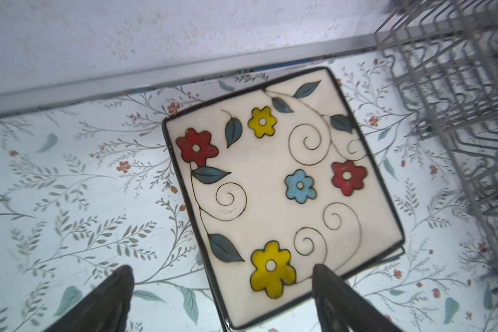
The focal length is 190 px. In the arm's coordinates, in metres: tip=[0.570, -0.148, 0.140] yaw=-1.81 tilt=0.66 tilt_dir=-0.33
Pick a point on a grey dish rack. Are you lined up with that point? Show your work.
Grey dish rack: pixel (434, 76)
Where the gripper would land, going straight down: (216, 241)
Gap right in the picture ≈ 0.342 m
Gap up in the picture ≈ 0.215 m
Picture right, in the arm's axes = (cos(yaw), sin(yaw)) = (cos(-1.81), sin(-1.81)) = (-0.237, -0.972)
Picture up, in the arm's axes = (-sin(yaw), cos(yaw)) = (0.972, -0.237)
Move = gap right · picture right + gap up · picture up = 0.342 · (-0.237, -0.972) + 0.215 · (0.972, -0.237) = (0.128, -0.383) m
Target = tip + move = (0.570, -0.148) + (0.128, -0.383) = (0.698, -0.531) m
Length of the move = √(0.128² + (-0.383)²) = 0.404 m
Lined up (within 0.02 m)? 0.404 ≥ 0.02, so no
